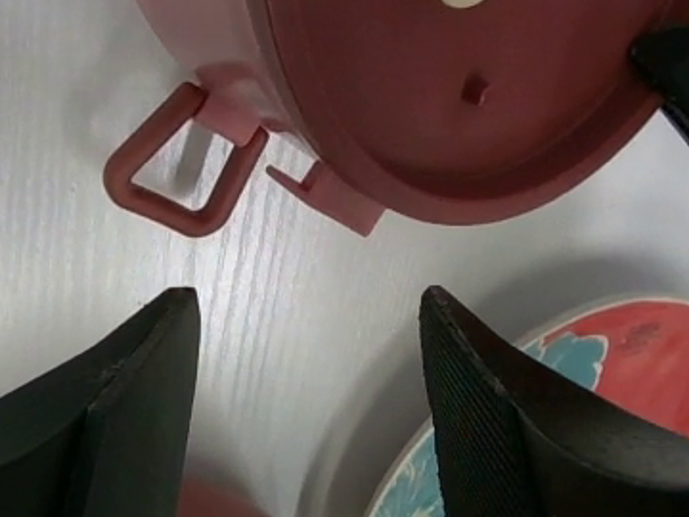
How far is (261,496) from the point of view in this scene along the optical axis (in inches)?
10.85

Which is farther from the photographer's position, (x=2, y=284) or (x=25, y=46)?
(x=2, y=284)

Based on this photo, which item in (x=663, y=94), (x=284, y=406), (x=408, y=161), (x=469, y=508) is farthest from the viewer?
(x=284, y=406)

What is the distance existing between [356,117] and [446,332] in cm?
5.2

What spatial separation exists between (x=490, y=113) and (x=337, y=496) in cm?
17.4

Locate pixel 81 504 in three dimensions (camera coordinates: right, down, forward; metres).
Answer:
(-0.027, 0.026, 0.077)

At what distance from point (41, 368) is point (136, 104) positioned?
3.29 inches

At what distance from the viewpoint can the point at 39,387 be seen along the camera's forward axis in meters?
0.094

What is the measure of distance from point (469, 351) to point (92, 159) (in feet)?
0.437

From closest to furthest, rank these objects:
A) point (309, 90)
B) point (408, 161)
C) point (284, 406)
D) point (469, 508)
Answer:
1. point (469, 508)
2. point (309, 90)
3. point (408, 161)
4. point (284, 406)

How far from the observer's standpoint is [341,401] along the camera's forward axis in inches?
10.83

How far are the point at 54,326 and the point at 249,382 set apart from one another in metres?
0.069

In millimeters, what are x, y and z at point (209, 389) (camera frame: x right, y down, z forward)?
(-45, 43, 248)

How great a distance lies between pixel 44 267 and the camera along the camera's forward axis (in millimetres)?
207

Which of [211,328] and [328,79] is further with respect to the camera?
[211,328]

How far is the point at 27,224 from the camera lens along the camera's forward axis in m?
0.201

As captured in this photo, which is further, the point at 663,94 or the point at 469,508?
the point at 663,94

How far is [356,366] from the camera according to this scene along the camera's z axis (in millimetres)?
272

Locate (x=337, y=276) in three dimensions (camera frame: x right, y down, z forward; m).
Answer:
(-0.003, 0.006, 0.254)

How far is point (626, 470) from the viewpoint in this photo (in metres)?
0.065

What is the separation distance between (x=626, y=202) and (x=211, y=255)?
171 millimetres

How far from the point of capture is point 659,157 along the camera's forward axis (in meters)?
0.301

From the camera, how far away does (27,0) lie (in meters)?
0.179
